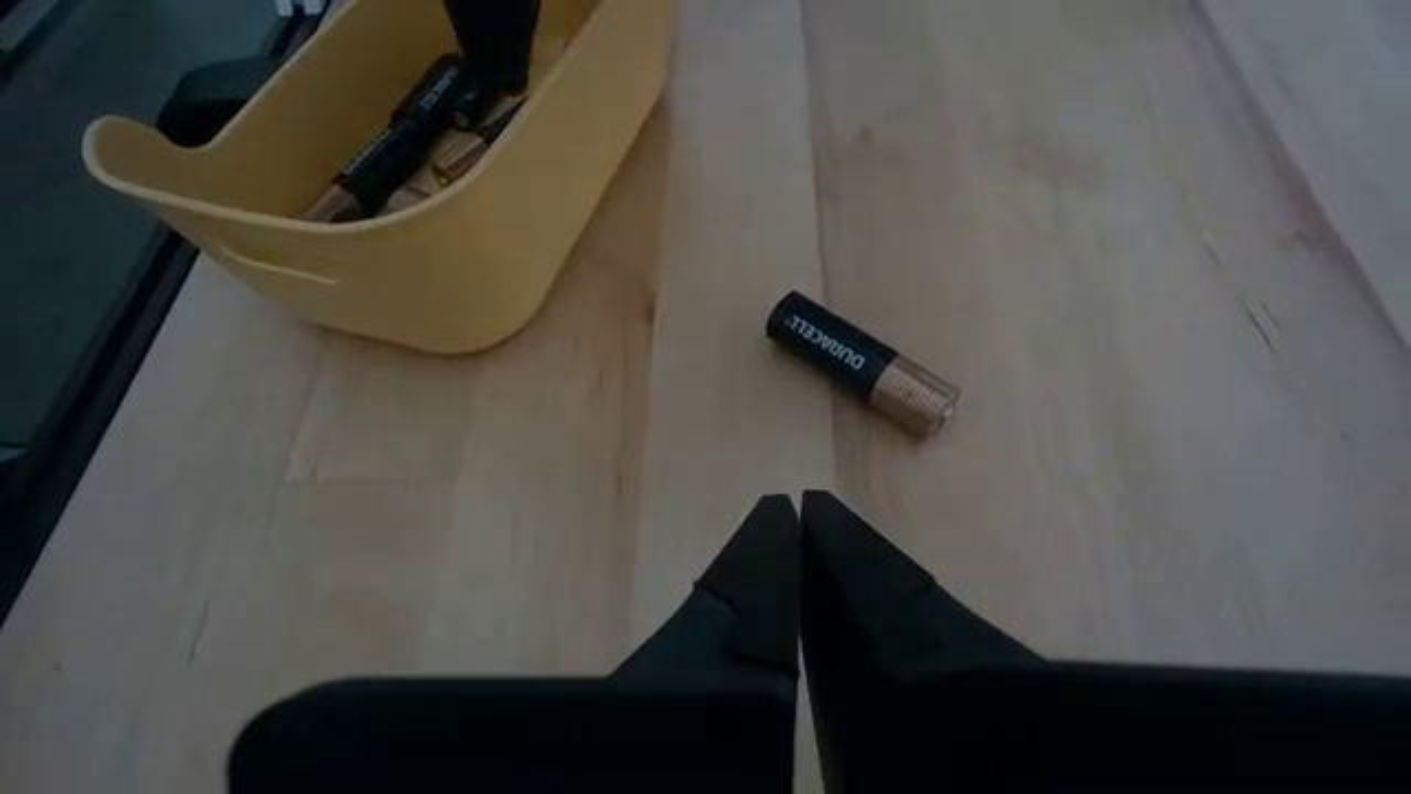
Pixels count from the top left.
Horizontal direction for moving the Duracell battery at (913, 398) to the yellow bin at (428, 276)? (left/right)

Left.

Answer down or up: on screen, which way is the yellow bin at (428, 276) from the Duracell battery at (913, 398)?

Up.

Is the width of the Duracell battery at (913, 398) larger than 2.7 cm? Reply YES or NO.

NO.

